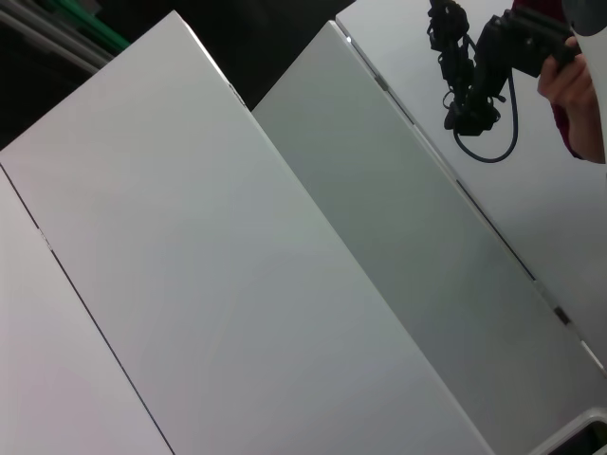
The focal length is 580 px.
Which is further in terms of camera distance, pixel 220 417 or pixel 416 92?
pixel 416 92

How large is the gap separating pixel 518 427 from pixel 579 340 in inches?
8.88

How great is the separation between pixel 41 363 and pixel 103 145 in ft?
1.181

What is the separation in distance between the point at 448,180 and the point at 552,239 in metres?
0.259

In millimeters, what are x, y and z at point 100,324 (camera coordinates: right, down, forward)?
(-302, 145, 891)

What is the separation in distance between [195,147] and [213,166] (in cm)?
4.6

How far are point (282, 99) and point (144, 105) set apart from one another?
0.680m

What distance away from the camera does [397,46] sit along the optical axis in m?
1.426

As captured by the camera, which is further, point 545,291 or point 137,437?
point 545,291

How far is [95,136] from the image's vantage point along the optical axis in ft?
3.205

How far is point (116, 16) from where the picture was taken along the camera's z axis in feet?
12.402

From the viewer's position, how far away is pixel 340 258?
859mm

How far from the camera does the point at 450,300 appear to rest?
1.336 metres

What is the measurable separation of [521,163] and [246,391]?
817 millimetres

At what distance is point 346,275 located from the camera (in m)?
0.850

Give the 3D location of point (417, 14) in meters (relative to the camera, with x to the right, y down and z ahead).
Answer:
(0.291, -0.521, 1.405)

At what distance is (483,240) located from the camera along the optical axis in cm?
131.2

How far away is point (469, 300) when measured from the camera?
1317 mm

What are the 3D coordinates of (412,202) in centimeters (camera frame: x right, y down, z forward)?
(27.7, -6.7, 139.2)

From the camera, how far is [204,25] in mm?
3553
